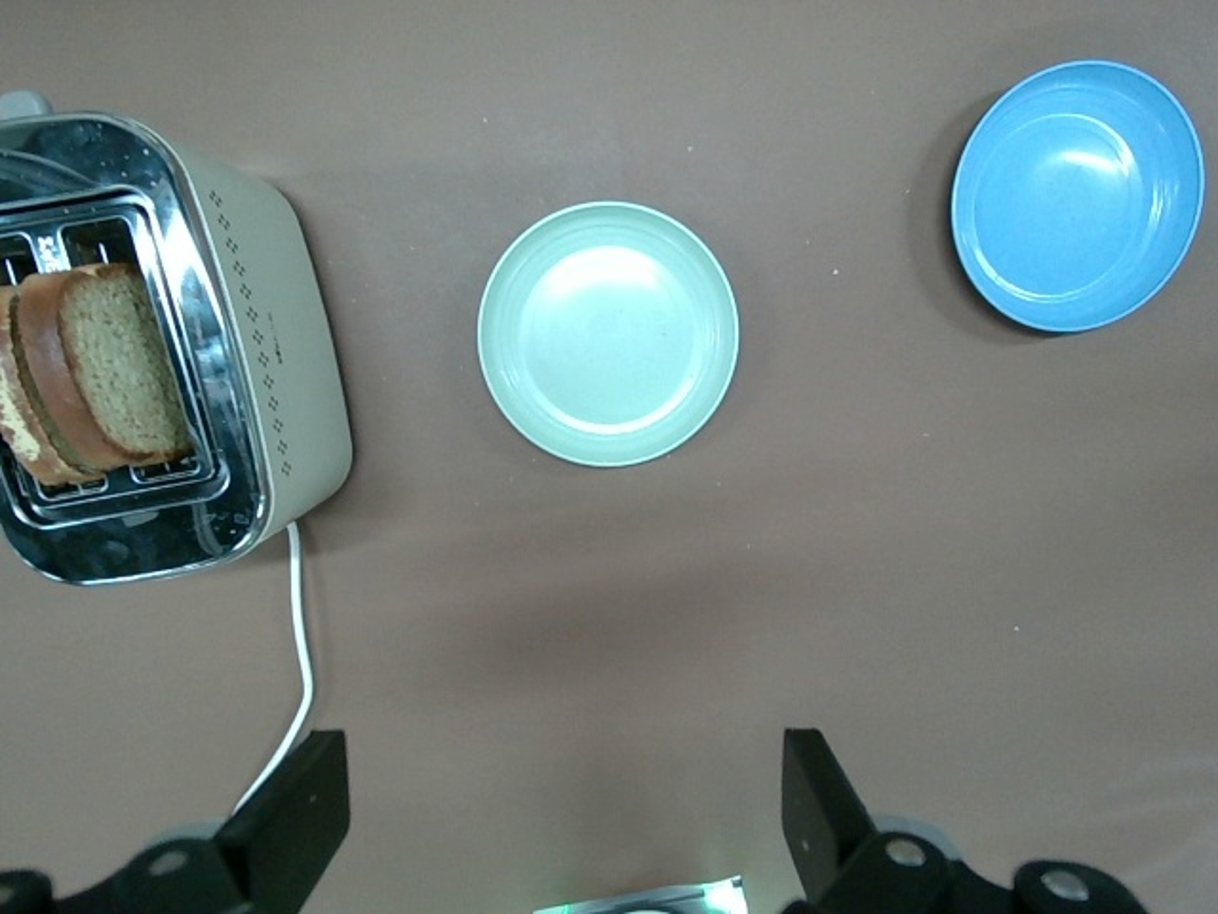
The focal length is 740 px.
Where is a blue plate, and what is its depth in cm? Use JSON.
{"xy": [1076, 197], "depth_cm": 57.5}
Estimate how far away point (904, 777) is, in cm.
66.7
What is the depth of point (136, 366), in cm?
39.1
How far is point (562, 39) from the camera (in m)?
0.543
